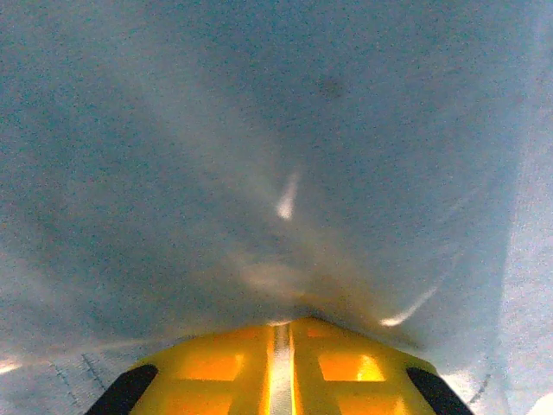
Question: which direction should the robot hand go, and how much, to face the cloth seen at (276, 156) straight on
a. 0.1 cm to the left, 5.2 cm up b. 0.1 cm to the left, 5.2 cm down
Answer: a

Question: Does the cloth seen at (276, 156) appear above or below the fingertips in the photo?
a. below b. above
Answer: b

